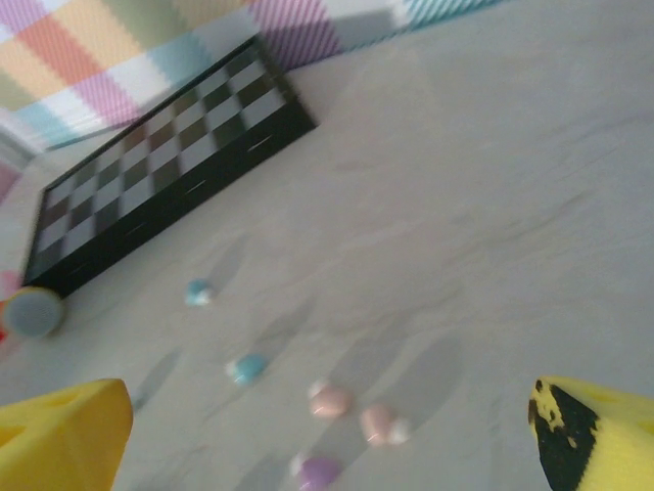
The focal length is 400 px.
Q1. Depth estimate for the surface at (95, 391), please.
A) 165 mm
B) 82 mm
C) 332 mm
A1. B)

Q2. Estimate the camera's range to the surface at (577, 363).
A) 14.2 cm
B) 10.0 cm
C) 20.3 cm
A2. C)

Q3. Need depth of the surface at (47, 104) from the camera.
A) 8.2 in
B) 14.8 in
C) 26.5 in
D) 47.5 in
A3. C)

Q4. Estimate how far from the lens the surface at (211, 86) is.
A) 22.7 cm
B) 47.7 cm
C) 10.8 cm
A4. B)

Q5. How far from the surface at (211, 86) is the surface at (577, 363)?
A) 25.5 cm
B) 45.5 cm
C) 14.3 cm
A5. B)

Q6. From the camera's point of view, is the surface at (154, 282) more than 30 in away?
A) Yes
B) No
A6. B)

